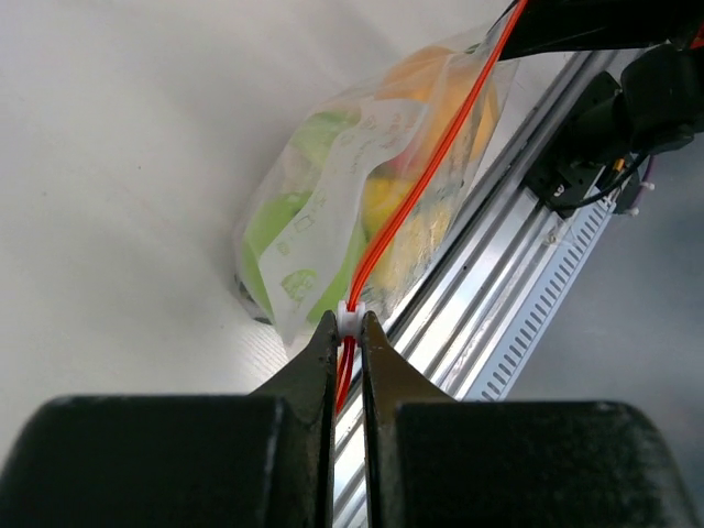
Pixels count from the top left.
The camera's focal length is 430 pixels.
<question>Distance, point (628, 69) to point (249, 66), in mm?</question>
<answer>348 millimetres</answer>
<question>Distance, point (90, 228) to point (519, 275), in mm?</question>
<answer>394 millimetres</answer>
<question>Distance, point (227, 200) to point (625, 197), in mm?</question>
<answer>459 millimetres</answer>
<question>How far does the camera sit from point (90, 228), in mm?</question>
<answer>320 millimetres</answer>
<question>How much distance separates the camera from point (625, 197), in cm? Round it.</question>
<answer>51 centimetres</answer>
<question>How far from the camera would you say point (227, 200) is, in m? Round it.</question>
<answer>0.36 metres</answer>
